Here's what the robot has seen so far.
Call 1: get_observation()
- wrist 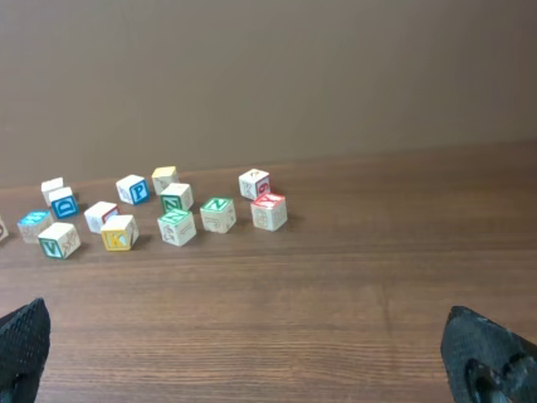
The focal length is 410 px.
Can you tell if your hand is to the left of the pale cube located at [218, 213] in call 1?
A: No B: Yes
A
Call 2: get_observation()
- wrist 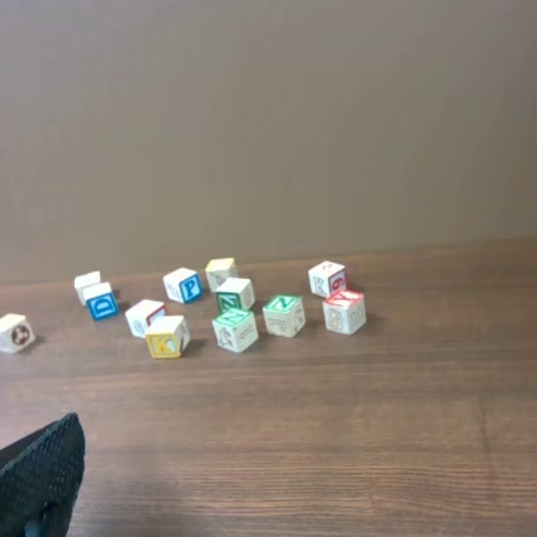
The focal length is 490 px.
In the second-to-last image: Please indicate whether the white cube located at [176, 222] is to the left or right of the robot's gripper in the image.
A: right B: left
B
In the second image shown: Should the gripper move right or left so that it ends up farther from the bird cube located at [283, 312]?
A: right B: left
A
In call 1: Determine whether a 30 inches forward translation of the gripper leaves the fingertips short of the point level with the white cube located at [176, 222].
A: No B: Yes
A
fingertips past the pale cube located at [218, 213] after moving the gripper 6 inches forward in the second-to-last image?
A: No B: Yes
A
